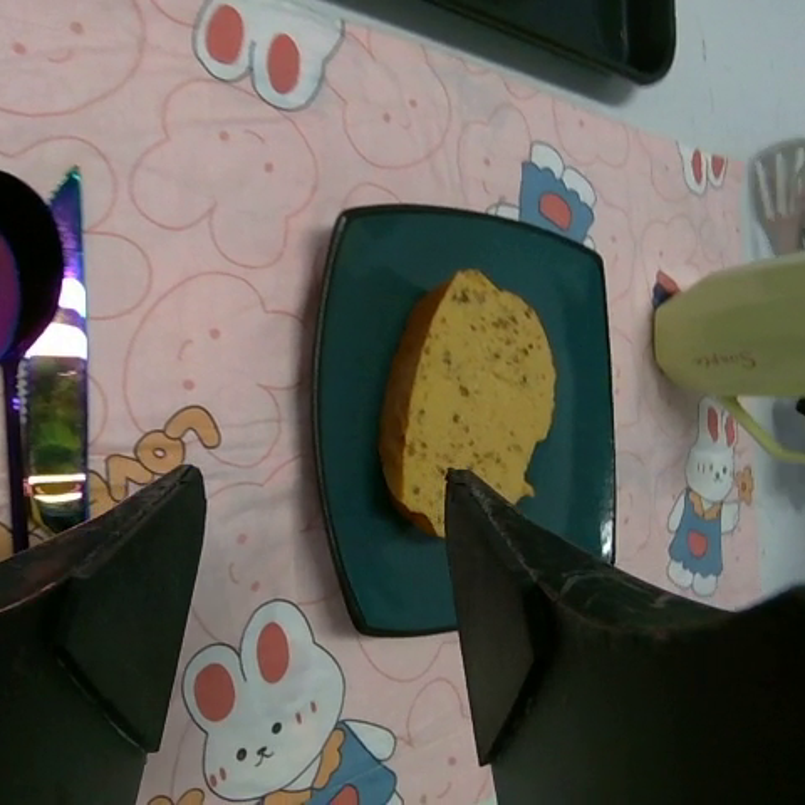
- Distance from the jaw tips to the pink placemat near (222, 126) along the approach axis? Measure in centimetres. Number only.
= 16.2
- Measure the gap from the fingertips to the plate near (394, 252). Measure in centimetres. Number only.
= 15.0
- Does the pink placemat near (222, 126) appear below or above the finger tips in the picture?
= Above.
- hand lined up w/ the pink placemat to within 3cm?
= No.
